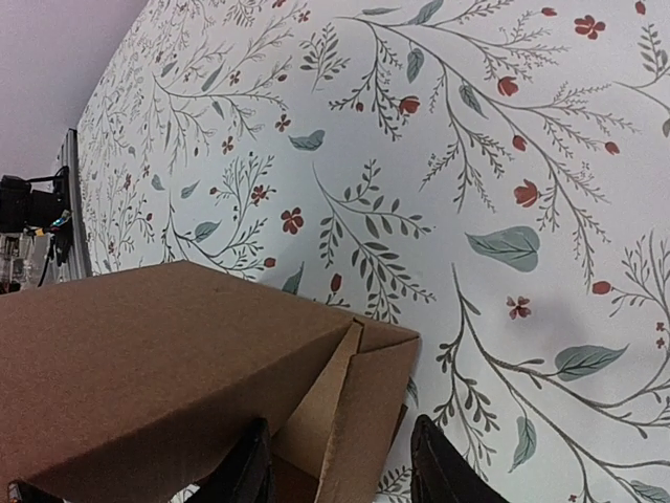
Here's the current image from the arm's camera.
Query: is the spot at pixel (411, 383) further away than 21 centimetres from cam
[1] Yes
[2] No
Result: 2
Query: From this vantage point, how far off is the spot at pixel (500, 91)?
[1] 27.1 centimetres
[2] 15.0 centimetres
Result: 2
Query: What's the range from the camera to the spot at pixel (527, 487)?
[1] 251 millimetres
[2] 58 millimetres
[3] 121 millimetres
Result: 3
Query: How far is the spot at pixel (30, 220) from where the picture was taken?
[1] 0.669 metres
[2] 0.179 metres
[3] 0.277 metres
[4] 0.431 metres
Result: 4
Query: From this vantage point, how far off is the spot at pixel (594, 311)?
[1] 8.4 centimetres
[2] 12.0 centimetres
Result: 2
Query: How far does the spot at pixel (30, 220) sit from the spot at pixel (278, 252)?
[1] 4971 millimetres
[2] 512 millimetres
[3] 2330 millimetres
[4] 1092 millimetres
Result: 2
